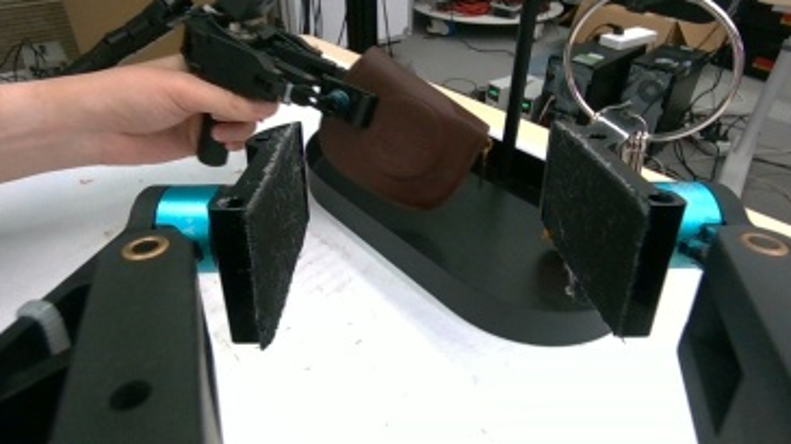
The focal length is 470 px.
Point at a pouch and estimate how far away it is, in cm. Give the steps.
Location: (406, 141)
Edge pixels: (364, 185), (432, 87)
Apparent span = √((432 − 364)² + (185 − 87)²) = 119 px
Physical span ≈ 8.7 cm
Distance from the camera = focal length × physical span / apparent span = 470 × 8.7 / 119 = 34.4 cm
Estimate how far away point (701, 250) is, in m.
0.08
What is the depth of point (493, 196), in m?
0.40
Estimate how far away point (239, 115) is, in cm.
31.9
